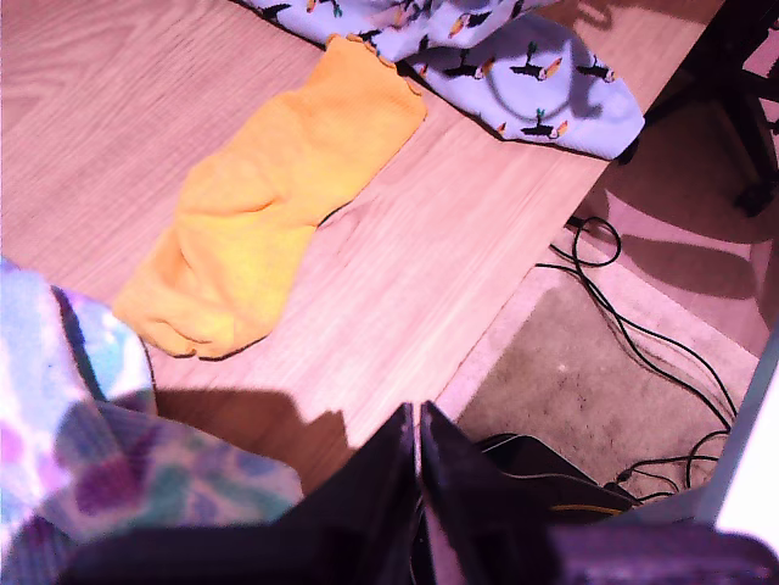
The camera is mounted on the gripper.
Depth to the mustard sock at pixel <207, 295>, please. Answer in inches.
It's roughly 9.9 in from the lens.
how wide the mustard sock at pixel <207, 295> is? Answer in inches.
About 2.7 in, judging by the image.
